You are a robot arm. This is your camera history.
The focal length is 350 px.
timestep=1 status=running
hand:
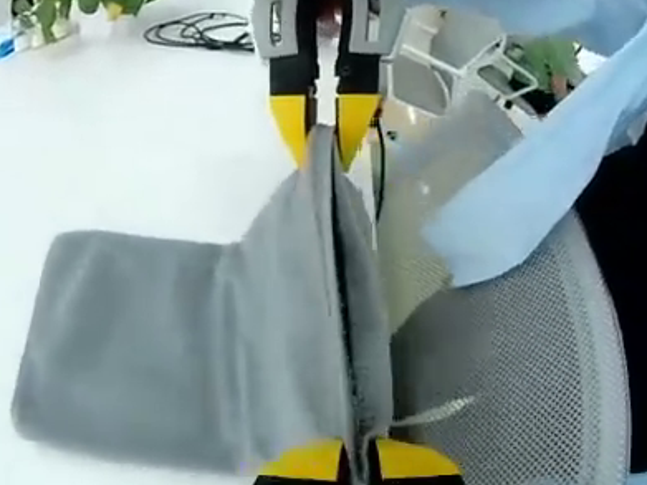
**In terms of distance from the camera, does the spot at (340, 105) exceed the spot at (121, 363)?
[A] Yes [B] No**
B

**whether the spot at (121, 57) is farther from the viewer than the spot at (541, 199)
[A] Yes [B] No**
A

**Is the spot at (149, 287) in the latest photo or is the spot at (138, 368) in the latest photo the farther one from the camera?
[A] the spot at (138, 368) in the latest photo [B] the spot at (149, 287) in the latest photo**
B

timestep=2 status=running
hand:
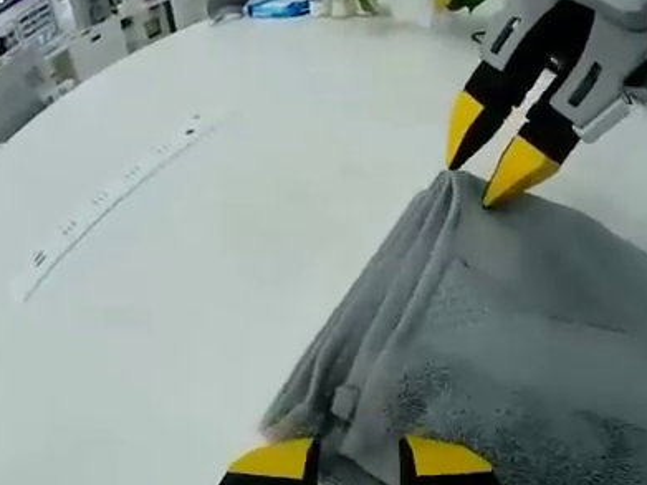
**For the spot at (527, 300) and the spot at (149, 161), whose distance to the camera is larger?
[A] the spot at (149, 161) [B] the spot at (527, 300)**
A

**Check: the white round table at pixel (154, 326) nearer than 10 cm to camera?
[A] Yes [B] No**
B

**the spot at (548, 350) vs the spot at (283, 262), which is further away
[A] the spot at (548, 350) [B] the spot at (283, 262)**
B

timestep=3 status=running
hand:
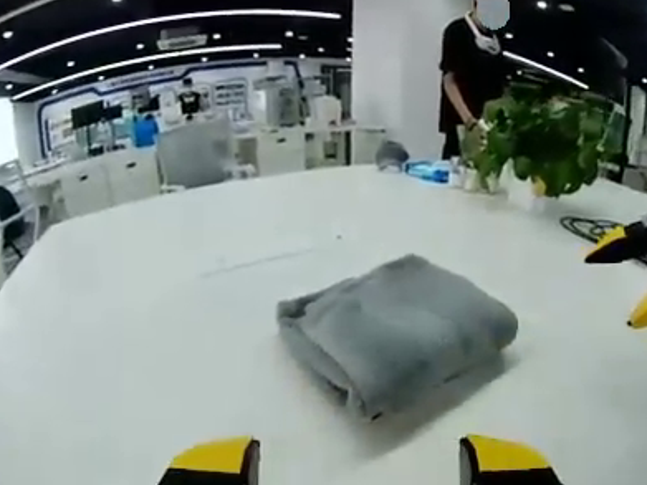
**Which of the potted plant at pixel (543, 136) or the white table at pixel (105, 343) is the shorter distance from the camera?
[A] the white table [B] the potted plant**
A

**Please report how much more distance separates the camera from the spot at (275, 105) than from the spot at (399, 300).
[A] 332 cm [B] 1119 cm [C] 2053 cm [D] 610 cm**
A

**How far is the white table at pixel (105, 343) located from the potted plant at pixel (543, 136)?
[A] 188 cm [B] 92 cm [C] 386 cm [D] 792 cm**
B

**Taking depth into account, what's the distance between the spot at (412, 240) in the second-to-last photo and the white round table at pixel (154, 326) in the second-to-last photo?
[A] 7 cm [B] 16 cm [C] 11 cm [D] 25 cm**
B

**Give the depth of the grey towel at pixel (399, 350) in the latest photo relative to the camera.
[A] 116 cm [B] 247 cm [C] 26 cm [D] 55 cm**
C

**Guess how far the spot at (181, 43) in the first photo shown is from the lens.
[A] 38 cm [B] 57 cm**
B

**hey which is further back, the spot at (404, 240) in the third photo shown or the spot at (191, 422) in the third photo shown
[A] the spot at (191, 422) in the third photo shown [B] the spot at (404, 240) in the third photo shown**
B

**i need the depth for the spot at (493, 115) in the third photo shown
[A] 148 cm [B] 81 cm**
B

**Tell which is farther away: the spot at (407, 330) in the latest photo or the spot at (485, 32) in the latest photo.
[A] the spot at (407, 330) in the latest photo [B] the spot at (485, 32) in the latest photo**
B

